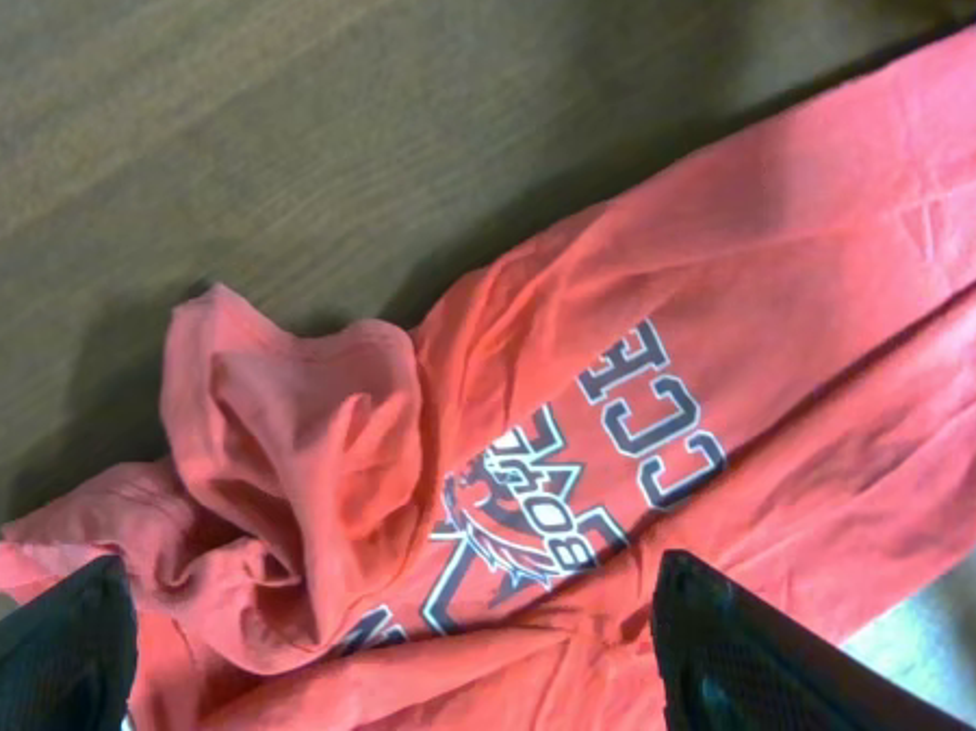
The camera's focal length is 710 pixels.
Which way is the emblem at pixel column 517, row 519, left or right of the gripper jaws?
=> Right
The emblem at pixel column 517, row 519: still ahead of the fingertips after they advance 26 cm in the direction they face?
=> No
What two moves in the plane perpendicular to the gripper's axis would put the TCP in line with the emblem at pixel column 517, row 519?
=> 5.9 cm to the right, 16.1 cm down
